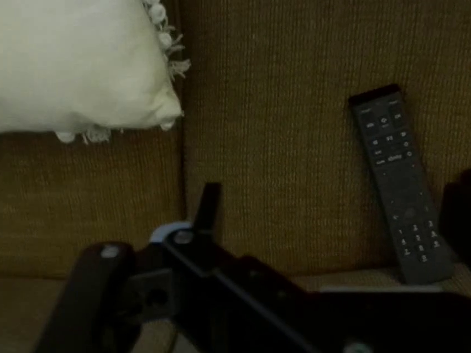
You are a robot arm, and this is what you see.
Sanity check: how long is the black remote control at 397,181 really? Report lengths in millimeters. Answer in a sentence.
Along its longest axis, the black remote control at 397,181 measures 179 mm.

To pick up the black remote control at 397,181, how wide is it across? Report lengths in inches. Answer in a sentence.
The breadth of the black remote control at 397,181 is about 1.8 in.

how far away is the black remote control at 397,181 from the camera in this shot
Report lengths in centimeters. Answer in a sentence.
Relative to the camera, the black remote control at 397,181 sits at a depth of 35.9 cm.

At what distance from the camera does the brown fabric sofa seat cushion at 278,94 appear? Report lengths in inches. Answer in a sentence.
The z-distance from the camera to the brown fabric sofa seat cushion at 278,94 is 14.9 in.

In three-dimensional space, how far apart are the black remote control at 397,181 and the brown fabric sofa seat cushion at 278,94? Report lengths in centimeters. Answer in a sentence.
From the black remote control at 397,181 to the brown fabric sofa seat cushion at 278,94 it is 13.3 cm.

